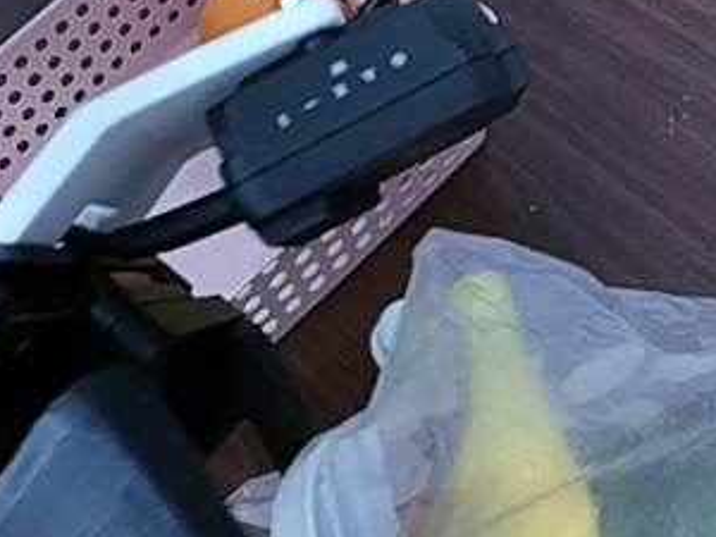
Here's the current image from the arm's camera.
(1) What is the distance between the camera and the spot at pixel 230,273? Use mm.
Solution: 401 millimeters
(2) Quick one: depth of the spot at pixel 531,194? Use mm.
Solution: 398 millimeters
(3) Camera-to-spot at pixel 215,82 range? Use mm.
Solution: 125 millimeters
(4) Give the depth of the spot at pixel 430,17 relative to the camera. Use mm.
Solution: 120 millimeters
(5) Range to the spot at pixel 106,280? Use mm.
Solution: 132 millimeters
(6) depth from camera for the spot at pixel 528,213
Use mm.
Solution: 393 millimeters
